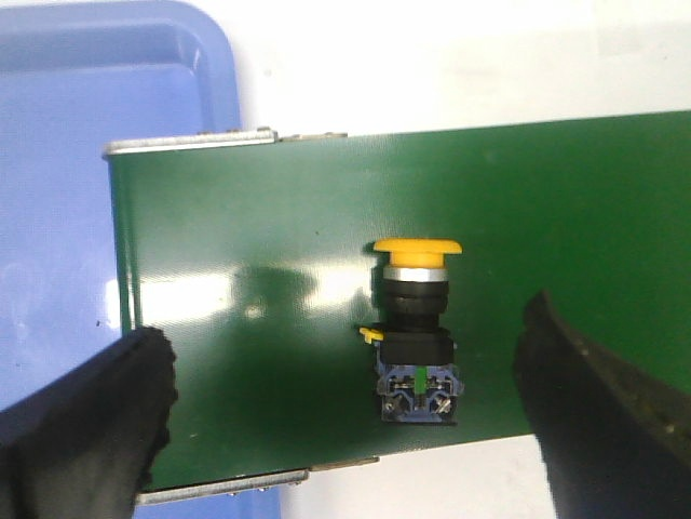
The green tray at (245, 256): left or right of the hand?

left

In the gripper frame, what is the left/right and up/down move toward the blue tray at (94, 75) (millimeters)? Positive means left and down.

[133, -52]

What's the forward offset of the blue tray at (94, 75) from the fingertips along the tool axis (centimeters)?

20.7

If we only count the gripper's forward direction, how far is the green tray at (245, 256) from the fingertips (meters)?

0.119

